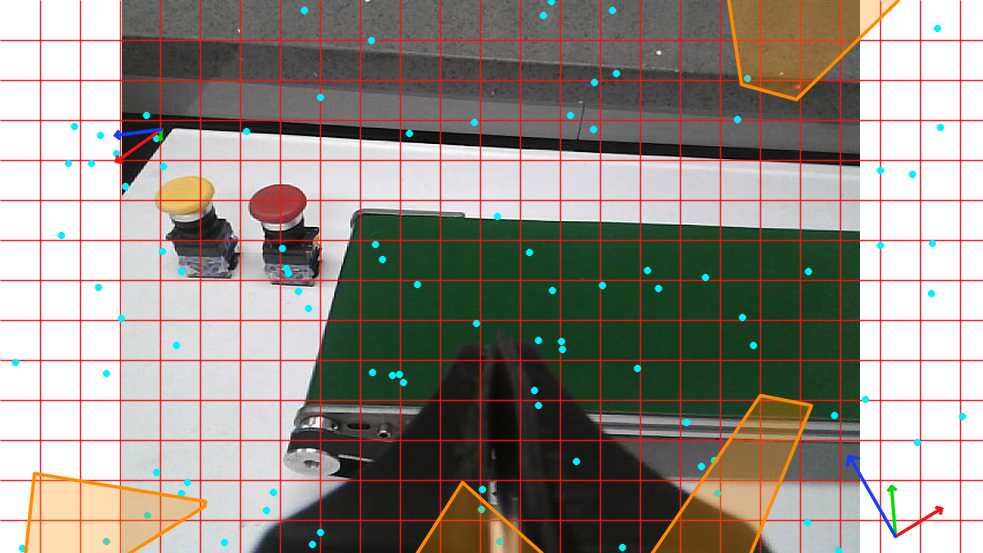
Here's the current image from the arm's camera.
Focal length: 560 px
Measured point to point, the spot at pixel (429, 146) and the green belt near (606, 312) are 0.303 metres apart.
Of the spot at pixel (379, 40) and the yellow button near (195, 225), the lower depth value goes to the yellow button near (195, 225).
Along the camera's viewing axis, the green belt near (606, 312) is 0.349 metres out.
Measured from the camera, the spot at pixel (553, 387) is 0.094 metres away.
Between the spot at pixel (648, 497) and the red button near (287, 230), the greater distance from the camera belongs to the red button near (287, 230).
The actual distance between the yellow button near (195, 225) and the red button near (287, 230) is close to 0.066 metres.
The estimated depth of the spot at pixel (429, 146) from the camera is 0.579 metres.
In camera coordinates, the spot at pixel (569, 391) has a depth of 0.309 metres.
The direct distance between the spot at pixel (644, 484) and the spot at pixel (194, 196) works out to 0.407 metres.
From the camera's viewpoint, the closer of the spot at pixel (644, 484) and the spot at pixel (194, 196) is the spot at pixel (644, 484).
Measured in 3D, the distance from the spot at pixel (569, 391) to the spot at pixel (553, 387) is 0.224 metres.
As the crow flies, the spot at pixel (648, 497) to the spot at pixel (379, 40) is 0.527 metres.
